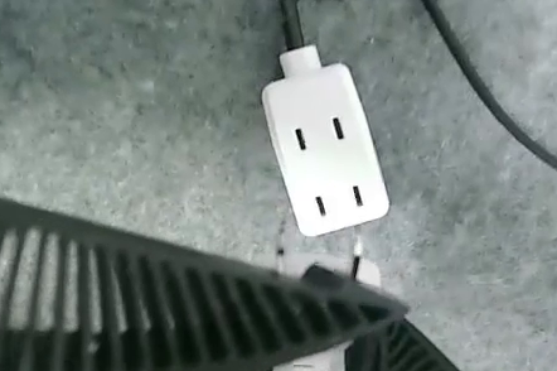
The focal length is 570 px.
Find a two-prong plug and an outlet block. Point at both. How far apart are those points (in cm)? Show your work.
Two-prong plug: pixel (310, 370), depth: about 11.9 cm
Outlet block: pixel (324, 167), depth: about 17.6 cm
Gap across the image: about 4.8 cm
Depth gap = 17.6 - 11.9 = 5.7 cm
Straight-line distance = sqrt(gap across the image^2 + depth gap^2) = sqrt(4.8^2 + 5.7^2) = 7.5 cm
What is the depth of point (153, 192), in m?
0.198
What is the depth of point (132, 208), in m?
0.200
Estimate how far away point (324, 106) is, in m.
0.171
